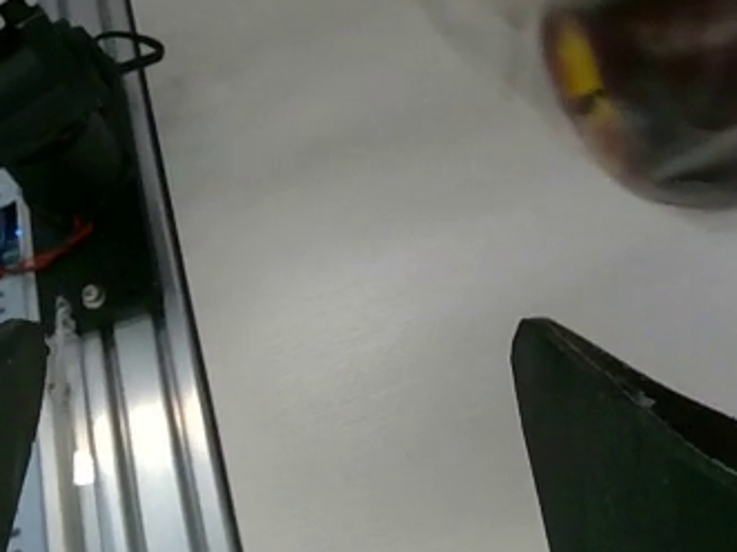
Looking through the camera, the spot at <484, 272> is about 18.1 inches away.
Of the spot at <248, 18> and the spot at <41, 181>, the one nearer the lens is the spot at <41, 181>.
From the camera's viewpoint, the farther of the spot at <228, 321> and the spot at <421, 515> is the spot at <228, 321>.
The vector from the spot at <421, 515> to the spot at <484, 272> has a length of 5.0 inches.
